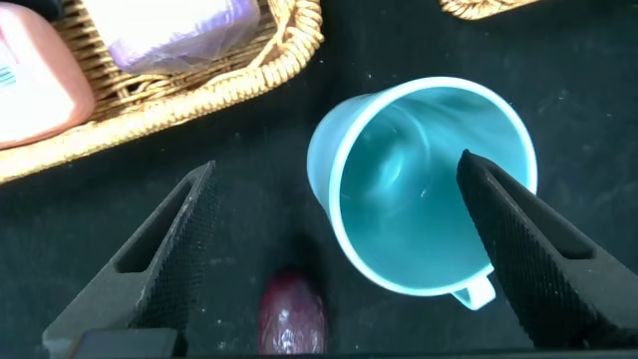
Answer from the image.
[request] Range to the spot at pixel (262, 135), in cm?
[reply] 19.2
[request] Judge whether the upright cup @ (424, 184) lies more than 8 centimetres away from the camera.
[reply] yes
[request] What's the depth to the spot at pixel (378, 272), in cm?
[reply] 12.0
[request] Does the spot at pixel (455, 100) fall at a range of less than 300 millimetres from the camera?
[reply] yes
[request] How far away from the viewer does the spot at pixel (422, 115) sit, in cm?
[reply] 16.7
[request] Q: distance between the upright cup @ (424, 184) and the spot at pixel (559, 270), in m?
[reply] 0.106
